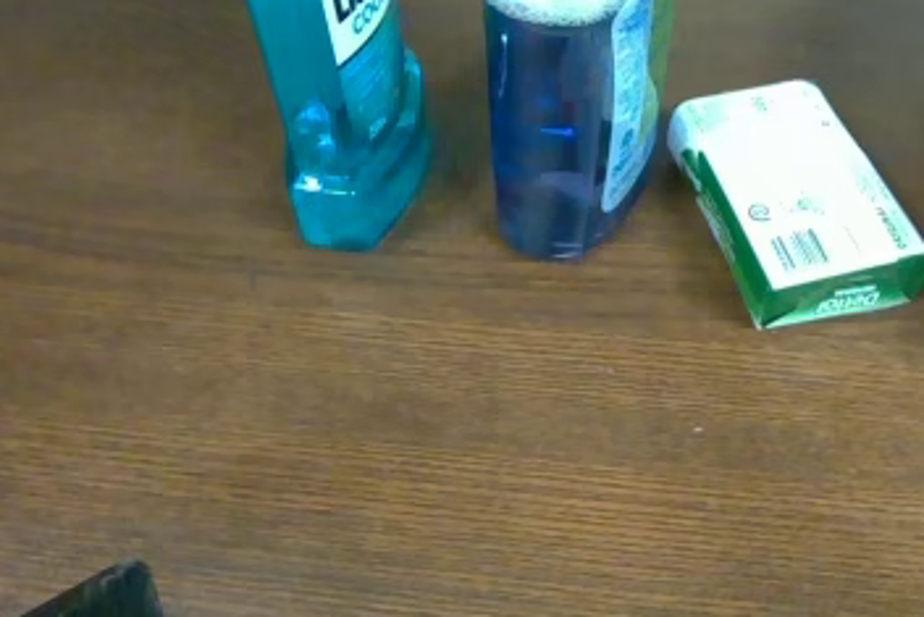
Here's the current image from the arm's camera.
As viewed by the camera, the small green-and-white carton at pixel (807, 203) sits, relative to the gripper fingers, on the right.
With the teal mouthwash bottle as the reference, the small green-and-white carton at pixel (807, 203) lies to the right in the picture.
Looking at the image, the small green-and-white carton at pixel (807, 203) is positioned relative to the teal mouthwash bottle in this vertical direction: down.
